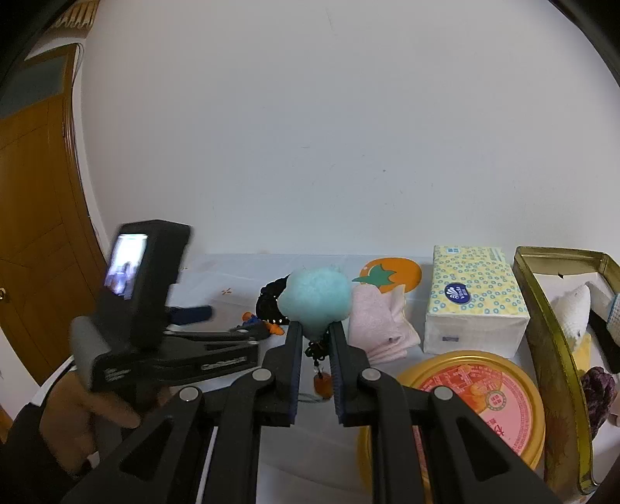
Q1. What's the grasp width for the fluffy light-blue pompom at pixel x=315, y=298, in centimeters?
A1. Approximately 3.4 centimeters

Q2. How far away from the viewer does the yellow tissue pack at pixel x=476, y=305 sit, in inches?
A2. Approximately 5.4 inches

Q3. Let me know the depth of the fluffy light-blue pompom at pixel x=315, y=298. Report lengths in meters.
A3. Approximately 0.116 meters

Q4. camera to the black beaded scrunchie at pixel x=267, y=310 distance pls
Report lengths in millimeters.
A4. Approximately 225 millimeters

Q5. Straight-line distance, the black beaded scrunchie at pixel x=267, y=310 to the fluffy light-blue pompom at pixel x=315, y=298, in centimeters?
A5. Approximately 12.0 centimeters

